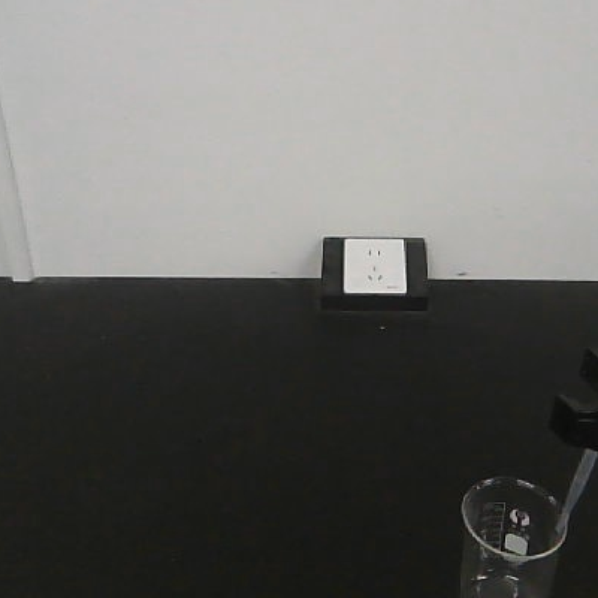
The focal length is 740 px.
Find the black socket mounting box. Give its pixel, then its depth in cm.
(417, 298), 99.2 cm
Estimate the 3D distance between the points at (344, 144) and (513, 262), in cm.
30.0
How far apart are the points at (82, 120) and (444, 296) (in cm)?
55.0
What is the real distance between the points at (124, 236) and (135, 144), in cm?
14.2
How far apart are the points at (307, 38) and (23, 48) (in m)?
0.37
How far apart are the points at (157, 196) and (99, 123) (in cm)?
12.4
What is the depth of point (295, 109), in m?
0.98
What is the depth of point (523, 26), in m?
0.93
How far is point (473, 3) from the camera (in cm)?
92.0
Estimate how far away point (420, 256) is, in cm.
103.5
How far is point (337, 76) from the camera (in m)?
0.96
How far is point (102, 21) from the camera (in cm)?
93.7
